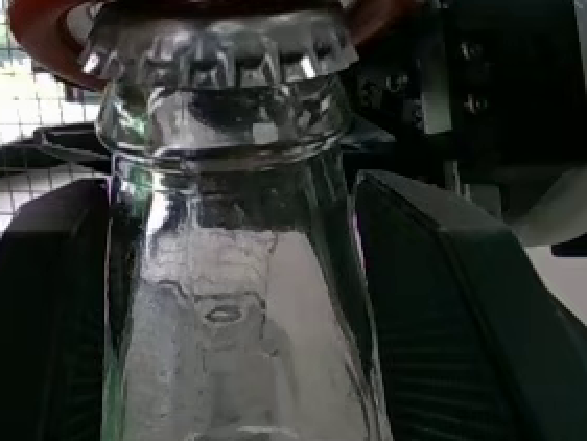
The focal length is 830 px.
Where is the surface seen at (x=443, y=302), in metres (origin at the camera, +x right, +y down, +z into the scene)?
(0.014, 0.007, 0.081)

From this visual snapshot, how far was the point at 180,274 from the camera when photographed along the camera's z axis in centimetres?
9.7

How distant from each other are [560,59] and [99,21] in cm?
10.6

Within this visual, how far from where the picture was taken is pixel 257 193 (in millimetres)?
95

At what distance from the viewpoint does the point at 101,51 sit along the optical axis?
9.1 centimetres

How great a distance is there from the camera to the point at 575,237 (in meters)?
0.196

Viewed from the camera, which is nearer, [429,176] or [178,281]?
[178,281]

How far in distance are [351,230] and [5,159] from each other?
54.7 centimetres

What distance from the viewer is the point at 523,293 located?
0.247 ft

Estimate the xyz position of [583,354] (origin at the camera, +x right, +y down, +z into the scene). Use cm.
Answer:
(2.2, 1.0, 7.0)

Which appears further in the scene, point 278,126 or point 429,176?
point 429,176

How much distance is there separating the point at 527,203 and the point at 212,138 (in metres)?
0.112

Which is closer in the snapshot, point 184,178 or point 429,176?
point 184,178

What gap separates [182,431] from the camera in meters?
0.100

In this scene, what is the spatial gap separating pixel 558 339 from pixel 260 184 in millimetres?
37

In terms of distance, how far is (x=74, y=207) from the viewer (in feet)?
0.307

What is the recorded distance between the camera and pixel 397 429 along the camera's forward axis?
102 mm

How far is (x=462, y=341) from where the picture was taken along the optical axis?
0.246ft

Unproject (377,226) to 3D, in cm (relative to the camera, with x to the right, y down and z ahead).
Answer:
(1.0, 0.1, 10.4)

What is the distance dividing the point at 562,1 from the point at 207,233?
10.6 centimetres

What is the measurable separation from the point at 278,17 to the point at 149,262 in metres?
0.032
